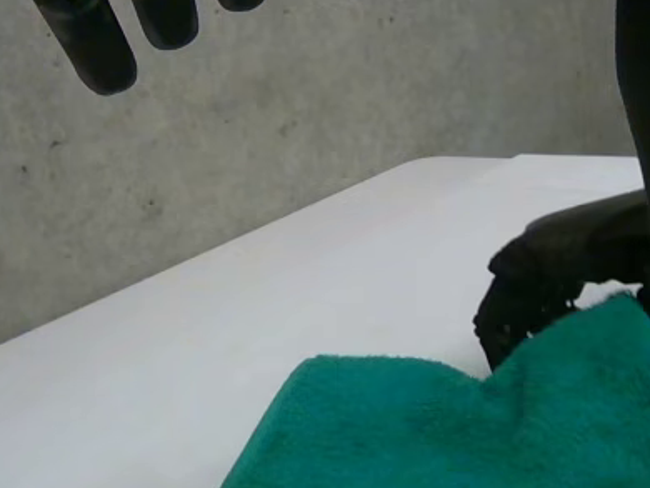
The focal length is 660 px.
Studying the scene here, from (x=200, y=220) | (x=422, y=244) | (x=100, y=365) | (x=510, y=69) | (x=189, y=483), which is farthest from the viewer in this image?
(x=510, y=69)

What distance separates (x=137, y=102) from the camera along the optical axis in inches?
28.09

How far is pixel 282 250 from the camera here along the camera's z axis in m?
0.722

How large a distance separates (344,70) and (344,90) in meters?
0.027

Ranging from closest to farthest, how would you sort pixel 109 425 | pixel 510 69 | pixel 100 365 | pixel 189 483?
pixel 189 483
pixel 109 425
pixel 100 365
pixel 510 69

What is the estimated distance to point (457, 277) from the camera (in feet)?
1.808

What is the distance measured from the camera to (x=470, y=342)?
1.459 feet

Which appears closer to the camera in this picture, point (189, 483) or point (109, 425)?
point (189, 483)

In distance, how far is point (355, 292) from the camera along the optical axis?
569mm

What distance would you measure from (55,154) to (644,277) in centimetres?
56.7

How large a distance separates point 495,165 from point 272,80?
1.019 ft

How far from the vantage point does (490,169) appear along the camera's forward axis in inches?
33.18

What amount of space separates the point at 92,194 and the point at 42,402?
25.6 centimetres

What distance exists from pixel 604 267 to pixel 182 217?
550 mm

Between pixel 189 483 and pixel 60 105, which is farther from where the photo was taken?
pixel 60 105

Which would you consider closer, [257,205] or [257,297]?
[257,297]

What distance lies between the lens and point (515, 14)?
44.66 inches

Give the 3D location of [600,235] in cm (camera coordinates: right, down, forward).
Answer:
(12.9, -0.4, 29.9)

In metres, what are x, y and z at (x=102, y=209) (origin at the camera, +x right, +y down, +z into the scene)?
(-0.233, -0.037, 0.704)

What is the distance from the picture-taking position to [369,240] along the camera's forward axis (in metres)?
0.691

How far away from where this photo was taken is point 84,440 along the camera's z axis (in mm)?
441

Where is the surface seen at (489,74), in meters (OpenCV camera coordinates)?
(0.283, -0.292, 1.106)

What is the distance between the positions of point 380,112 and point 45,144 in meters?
0.470
